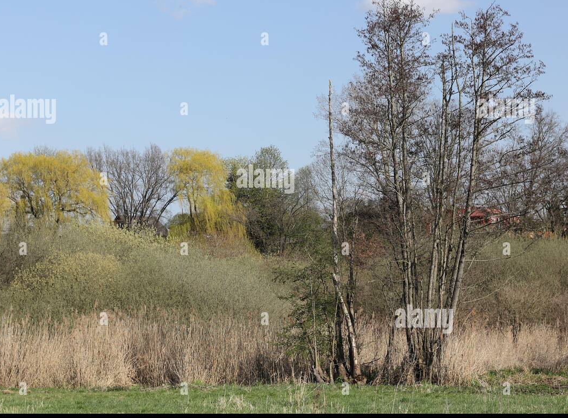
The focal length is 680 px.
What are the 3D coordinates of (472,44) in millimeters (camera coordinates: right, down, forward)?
(4550, -3956, 16526)

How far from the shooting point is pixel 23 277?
96.5 ft

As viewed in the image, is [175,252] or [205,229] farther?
[205,229]

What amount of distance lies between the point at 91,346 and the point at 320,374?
237 inches

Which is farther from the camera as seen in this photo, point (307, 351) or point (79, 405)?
point (307, 351)

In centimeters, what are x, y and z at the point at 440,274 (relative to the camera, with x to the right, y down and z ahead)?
(377, 157, 1654)

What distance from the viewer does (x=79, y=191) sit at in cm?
5035

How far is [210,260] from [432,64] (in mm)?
22089

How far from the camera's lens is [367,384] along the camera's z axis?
15876mm

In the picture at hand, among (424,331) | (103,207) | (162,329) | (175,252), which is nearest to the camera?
(424,331)

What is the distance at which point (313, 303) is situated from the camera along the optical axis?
16150mm

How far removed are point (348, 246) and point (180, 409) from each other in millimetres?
6095

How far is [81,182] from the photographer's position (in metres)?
50.5

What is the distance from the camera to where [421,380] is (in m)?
15.9

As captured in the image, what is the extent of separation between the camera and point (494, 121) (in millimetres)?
16395

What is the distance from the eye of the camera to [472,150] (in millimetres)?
16433

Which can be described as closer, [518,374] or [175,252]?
[518,374]

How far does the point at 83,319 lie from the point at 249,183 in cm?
3758

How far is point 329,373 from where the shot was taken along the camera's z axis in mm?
16579

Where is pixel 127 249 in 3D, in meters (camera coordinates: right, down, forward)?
(-7.92, 2.06, 34.15)

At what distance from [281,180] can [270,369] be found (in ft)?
136

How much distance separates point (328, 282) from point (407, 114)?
15.1 ft
